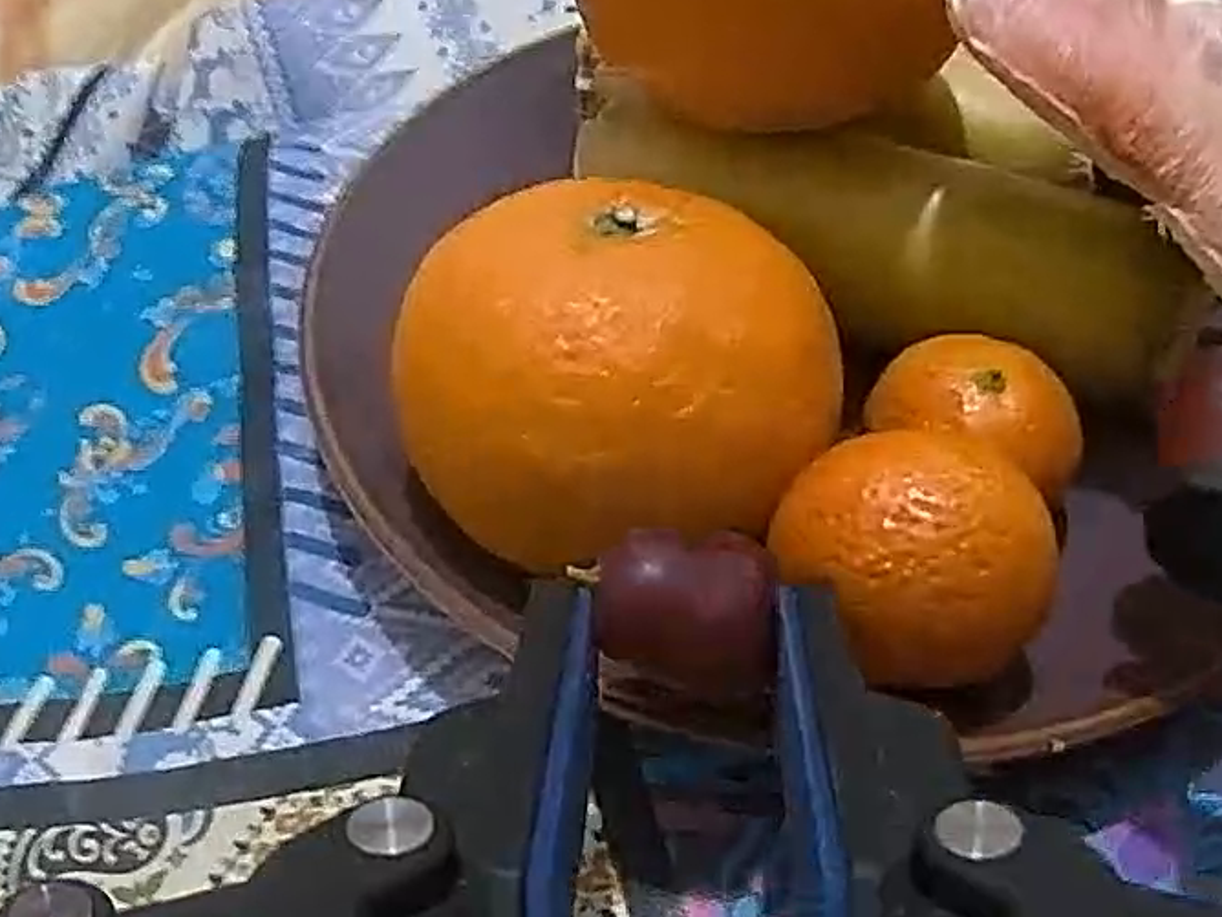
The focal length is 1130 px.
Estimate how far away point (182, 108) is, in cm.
35.3
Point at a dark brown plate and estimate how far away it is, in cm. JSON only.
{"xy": [1122, 648], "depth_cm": 14.5}
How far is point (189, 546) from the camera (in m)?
0.172
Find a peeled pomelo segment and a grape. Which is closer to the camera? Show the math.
Peeled pomelo segment: at (1091, 11), depth ≈ 15.3 cm
Grape: at (685, 606), depth ≈ 12.0 cm
Depths: 12.0 < 15.3
Closer: grape
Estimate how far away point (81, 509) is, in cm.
17.6
